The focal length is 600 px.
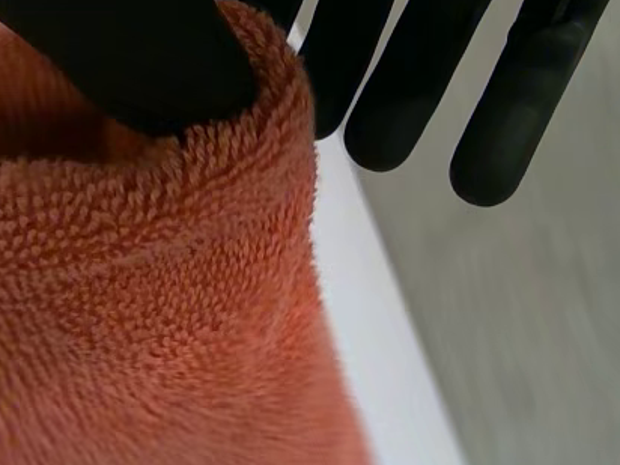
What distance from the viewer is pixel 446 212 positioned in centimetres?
62.2

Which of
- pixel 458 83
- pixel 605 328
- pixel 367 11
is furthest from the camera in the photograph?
pixel 458 83

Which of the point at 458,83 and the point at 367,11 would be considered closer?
the point at 367,11

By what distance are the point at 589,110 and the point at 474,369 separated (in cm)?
27.4

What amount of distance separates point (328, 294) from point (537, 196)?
25.5 centimetres

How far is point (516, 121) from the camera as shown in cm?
11.9

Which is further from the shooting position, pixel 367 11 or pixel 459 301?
pixel 459 301

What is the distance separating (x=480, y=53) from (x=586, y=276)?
256 mm

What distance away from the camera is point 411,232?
63.7 centimetres

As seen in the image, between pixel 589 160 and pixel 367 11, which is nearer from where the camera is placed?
pixel 367 11

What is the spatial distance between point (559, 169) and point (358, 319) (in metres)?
0.255

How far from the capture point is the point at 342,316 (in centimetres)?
46.4

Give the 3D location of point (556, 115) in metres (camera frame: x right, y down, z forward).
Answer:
(0.245, -0.117, 0.584)

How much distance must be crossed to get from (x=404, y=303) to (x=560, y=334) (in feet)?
0.502

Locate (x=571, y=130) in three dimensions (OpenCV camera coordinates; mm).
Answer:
(255, -100, 574)

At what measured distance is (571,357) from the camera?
1.790ft

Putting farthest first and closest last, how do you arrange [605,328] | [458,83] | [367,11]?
[458,83] → [605,328] → [367,11]

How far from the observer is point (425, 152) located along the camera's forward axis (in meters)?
0.643

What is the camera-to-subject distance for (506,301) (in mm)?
581

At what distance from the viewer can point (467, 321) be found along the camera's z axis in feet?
1.951

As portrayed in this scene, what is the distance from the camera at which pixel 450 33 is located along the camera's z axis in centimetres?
12.9

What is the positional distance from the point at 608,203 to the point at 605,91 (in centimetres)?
11.1

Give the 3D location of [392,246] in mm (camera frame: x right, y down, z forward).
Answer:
(88, 14, 645)
